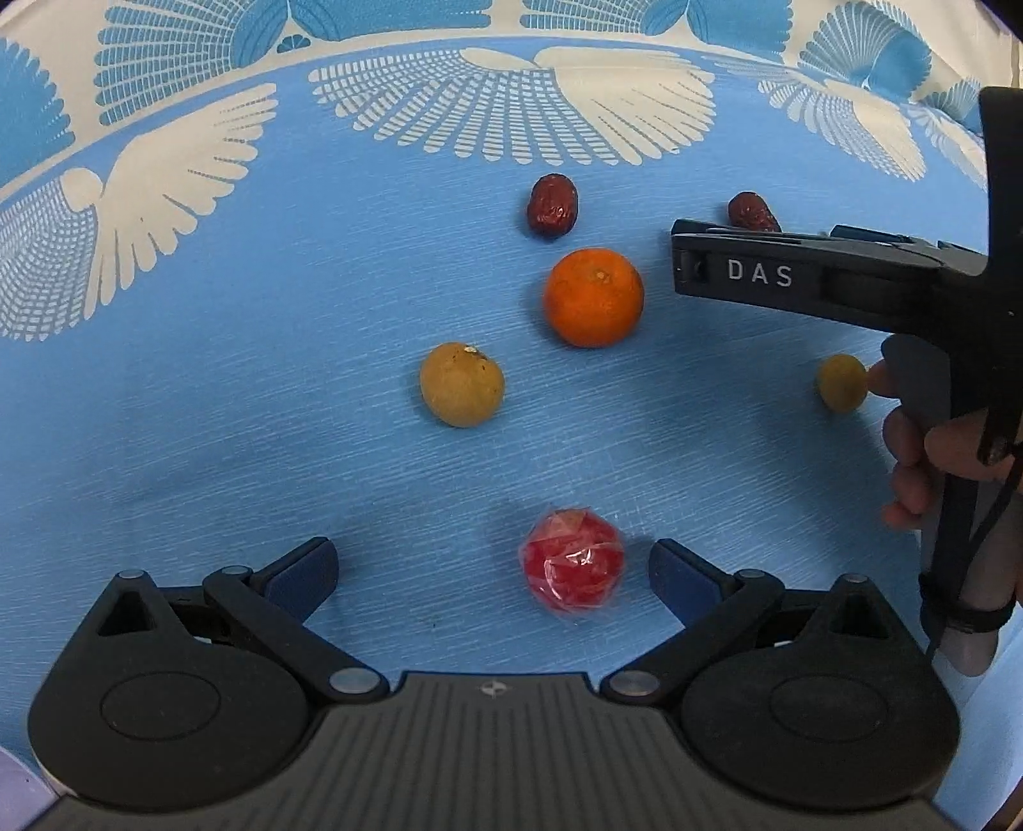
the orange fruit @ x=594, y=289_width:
4 centimetres.
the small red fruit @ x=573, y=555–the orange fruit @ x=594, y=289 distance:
9 centimetres.
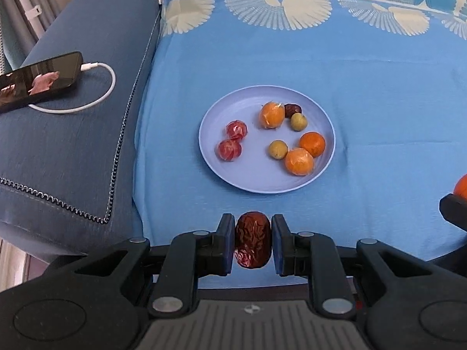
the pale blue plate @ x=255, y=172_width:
20 centimetres.
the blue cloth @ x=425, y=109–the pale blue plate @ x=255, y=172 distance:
34 centimetres.
